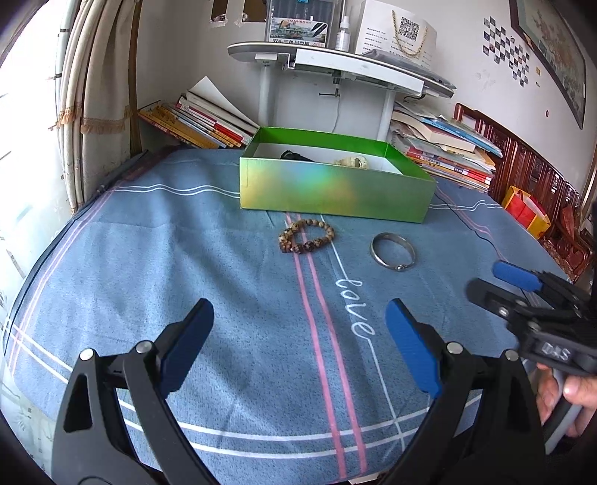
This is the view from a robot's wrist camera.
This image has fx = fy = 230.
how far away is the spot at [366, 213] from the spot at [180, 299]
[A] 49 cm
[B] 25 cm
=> B
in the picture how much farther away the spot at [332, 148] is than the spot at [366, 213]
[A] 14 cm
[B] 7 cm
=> A
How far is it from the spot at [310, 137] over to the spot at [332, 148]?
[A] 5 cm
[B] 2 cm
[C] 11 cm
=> A
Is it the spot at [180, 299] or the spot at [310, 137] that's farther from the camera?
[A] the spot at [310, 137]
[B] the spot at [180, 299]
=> A
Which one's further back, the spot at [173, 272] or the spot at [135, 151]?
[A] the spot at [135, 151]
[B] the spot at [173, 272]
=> A
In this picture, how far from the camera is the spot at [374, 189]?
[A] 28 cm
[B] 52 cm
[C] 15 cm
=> A
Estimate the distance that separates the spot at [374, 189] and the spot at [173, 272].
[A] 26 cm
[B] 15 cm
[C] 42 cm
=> A
